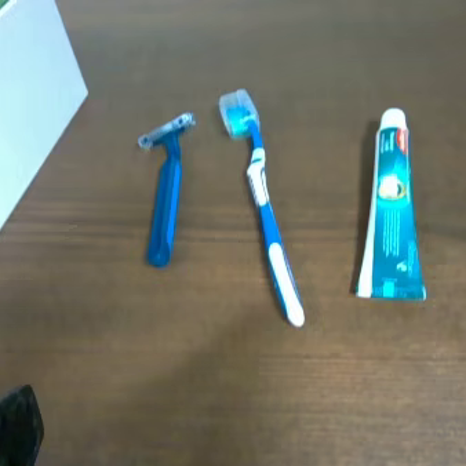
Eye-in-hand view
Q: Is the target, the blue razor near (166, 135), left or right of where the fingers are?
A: left
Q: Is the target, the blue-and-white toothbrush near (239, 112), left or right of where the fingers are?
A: left
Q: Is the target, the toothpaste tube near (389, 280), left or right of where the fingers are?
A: right
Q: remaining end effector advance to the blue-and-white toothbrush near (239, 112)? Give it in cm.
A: 26.7
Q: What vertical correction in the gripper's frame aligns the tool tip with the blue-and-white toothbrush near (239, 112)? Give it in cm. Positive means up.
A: 2.4
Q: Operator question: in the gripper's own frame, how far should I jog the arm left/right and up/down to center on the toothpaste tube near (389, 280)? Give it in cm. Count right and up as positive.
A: (7.2, -4.7)
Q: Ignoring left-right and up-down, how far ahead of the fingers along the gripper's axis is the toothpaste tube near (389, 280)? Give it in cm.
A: 14.3
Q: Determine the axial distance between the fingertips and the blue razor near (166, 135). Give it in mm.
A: 261
